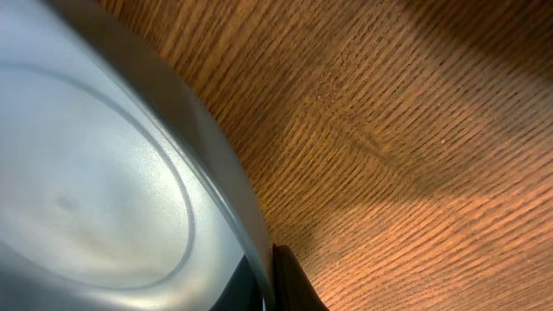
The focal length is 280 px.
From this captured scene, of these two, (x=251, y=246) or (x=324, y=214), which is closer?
(x=251, y=246)

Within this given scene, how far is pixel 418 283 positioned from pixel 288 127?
0.295 ft

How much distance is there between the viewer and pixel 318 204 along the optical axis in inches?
4.28

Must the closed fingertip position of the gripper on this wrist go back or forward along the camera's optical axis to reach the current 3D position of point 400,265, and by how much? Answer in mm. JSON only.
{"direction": "forward", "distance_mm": 22}

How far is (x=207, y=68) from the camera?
0.300 feet

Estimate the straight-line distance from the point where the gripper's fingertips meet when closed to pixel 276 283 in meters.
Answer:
0.025

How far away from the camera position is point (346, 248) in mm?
116

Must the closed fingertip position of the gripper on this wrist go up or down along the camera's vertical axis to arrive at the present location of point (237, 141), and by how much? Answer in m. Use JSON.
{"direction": "up", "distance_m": 0.040}

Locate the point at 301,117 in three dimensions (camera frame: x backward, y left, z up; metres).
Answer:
(-0.094, -0.009, 0.013)

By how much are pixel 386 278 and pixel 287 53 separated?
0.102m

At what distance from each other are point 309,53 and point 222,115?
0.036 metres

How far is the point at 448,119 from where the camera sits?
0.286 feet

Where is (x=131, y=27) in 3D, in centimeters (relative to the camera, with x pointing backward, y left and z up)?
(-9.0, 4.6, 4.1)

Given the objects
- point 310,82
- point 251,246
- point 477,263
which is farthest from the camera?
point 477,263

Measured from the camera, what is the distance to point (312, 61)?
0.085 meters

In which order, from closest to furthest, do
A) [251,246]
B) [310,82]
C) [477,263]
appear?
[251,246]
[310,82]
[477,263]

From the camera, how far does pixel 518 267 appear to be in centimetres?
10.8

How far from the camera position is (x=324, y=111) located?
92mm

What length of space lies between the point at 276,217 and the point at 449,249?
69 millimetres

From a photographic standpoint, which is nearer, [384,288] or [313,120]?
[313,120]

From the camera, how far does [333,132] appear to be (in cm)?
9.5

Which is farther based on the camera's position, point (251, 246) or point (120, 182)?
point (120, 182)

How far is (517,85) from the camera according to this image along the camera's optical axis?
0.263 feet

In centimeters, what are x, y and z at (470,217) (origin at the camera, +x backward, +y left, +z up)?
(-10.2, -7.2, -2.3)

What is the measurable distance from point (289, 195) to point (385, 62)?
57 millimetres

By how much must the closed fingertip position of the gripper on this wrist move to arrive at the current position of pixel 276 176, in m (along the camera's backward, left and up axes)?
(-0.011, -0.001, 0.027)

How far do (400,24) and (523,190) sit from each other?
0.071 metres
